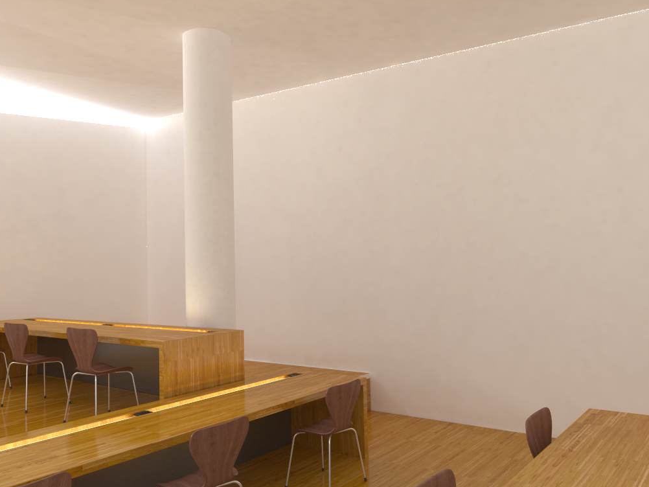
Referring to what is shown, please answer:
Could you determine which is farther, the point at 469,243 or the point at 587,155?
the point at 469,243

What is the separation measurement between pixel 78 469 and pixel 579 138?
4.26 metres

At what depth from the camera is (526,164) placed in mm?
4948

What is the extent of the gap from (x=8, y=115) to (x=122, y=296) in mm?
2637

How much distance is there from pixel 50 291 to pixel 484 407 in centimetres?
517

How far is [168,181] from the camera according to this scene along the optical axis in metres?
7.86

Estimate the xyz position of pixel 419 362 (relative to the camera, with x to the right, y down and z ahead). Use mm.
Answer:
(912, 1148, 5520)

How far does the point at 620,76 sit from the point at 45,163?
625cm

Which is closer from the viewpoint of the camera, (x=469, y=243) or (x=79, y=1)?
(x=79, y=1)

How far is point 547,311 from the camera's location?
15.8 feet

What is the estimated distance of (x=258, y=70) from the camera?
5969 mm

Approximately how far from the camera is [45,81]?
6.34 metres

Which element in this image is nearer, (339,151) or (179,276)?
(339,151)

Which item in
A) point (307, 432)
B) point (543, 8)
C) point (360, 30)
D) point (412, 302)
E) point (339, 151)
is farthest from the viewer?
point (339, 151)

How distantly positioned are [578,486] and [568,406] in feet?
9.14

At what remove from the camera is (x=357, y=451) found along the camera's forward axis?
439 centimetres

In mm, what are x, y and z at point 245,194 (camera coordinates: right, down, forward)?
(-955, -593, 6969)

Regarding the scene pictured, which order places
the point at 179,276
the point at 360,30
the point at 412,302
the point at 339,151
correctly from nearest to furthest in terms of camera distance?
the point at 360,30, the point at 412,302, the point at 339,151, the point at 179,276

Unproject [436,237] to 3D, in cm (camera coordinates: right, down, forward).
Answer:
(106, -5, 544)

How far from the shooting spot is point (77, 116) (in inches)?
295

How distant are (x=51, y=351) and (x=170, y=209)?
248 centimetres

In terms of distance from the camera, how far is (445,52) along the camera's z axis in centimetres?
539

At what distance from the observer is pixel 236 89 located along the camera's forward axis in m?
6.64
